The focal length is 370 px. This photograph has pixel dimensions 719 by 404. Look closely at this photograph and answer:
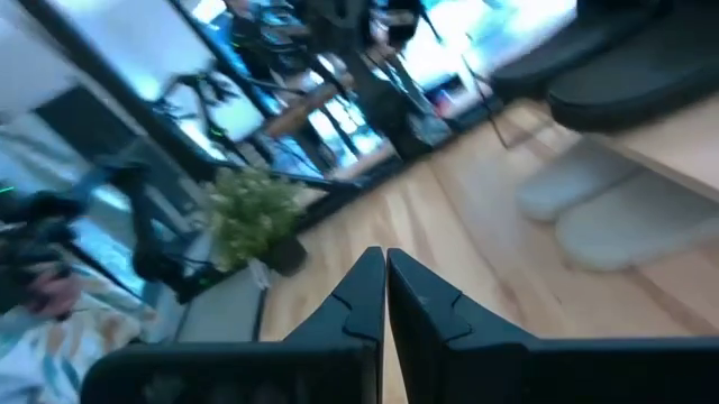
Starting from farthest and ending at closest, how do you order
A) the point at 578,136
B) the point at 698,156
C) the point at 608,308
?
the point at 578,136
the point at 608,308
the point at 698,156

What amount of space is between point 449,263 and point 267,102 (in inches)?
74.91

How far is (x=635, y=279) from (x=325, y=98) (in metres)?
1.70

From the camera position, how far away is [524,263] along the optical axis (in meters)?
0.42

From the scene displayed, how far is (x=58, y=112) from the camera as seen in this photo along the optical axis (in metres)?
3.11

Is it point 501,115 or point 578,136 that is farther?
point 501,115

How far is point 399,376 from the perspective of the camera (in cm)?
40.4

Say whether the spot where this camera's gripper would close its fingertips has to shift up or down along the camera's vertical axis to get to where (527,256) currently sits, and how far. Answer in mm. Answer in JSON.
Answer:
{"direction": "down", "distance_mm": 44}

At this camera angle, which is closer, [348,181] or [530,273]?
[530,273]

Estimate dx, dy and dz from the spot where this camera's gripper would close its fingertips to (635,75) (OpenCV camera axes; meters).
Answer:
(0.199, -0.115, 0.164)

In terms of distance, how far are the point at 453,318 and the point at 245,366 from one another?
0.04 meters

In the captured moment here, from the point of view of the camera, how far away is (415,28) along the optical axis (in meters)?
0.42

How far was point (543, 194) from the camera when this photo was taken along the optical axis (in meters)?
0.45

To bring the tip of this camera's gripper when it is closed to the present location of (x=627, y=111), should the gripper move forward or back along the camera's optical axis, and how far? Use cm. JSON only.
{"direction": "forward", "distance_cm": 15.2}

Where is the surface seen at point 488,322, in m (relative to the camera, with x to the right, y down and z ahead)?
(0.023, 0.021, 0.064)

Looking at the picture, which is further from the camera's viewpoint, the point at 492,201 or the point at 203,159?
the point at 203,159

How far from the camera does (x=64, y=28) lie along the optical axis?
0.56 meters

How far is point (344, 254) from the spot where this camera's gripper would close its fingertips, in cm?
53.4

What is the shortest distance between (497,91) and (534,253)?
7.53 inches

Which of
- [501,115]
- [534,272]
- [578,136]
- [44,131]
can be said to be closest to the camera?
[534,272]

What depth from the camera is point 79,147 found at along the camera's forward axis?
3.22 meters

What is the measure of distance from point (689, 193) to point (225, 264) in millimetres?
604

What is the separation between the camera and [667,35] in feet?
0.95

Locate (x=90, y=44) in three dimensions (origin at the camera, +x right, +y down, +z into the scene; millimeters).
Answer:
(-432, -256, 581)

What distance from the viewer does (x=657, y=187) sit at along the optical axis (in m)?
0.37

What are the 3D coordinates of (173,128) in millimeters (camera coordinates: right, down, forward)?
(-342, -138, 672)

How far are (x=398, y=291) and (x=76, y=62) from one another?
725 millimetres
